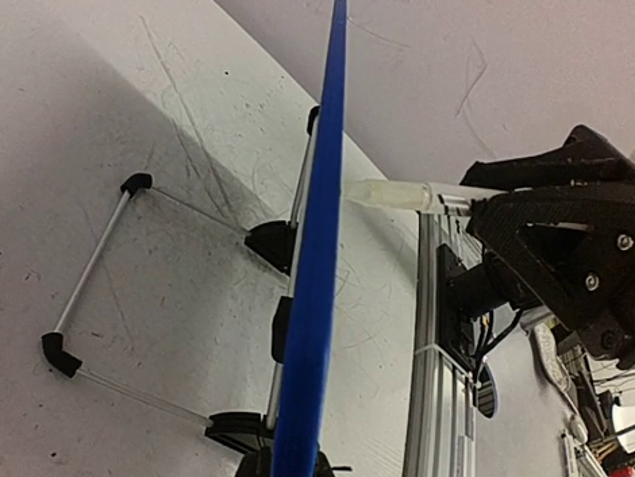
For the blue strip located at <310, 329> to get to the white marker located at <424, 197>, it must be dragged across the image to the right.
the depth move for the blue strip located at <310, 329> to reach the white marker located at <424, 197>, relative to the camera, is farther
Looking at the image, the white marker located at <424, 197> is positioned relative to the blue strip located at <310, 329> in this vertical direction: up.
